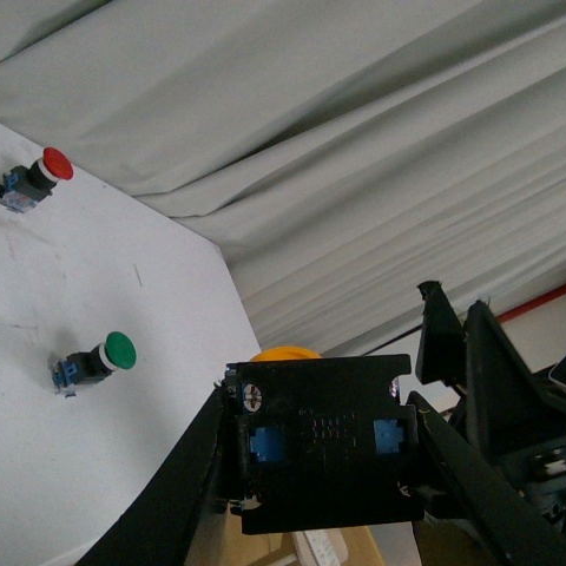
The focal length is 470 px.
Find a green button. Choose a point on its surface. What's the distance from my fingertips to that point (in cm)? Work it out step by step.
Where the fingertips would meet: pixel (310, 389), depth ≈ 10.2 cm
Green button: pixel (120, 350), depth ≈ 44.0 cm
Ahead = object depth − fingertip depth = 44.0 − 10.2 = 33.8 cm
Right of the fingertips ≈ -14.8 cm
Down from the fingertips ≈ 3.5 cm
Distance = √(ahead² + right² + down²) = √(33.8² + (-14.8)² + 3.5²) = 37.1 cm
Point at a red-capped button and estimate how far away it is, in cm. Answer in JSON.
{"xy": [58, 164], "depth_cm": 48.3}
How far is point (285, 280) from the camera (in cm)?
115.8
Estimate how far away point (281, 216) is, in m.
0.950
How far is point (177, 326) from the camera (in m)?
0.715
